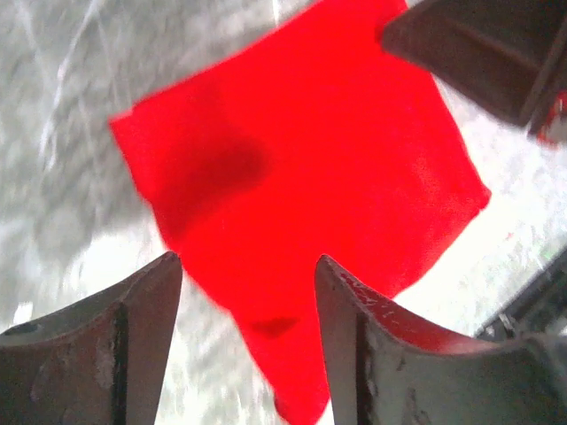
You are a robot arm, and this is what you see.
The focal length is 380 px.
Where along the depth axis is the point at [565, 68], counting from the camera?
12.4 centimeters

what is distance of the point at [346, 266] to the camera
23.6 centimeters

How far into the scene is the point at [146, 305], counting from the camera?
10.2 centimeters

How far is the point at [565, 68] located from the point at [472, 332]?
27.6 centimeters

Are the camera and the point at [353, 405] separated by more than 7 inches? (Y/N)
N

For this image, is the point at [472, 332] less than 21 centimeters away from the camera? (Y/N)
N

